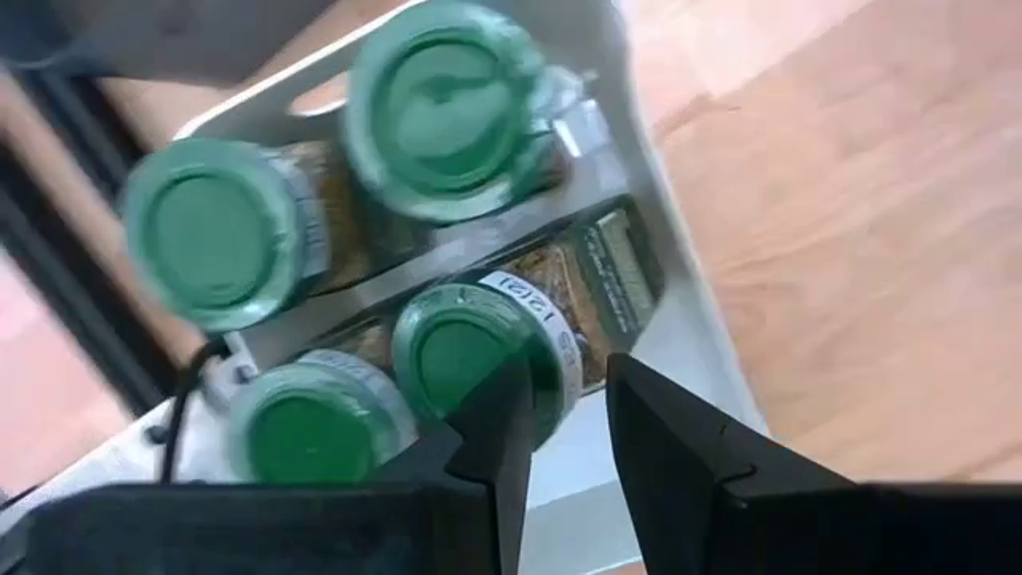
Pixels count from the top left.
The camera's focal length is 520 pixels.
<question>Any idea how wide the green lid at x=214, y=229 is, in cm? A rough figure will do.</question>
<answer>Looks like 4 centimeters.</answer>
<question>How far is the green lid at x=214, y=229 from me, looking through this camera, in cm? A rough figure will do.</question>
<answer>Depth: 11 centimeters.</answer>
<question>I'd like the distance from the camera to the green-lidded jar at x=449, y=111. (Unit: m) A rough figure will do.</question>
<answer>Roughly 0.10 meters from the viewpoint.</answer>
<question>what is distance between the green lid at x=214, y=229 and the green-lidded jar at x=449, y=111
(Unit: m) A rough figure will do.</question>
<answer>My estimate is 0.06 meters.</answer>
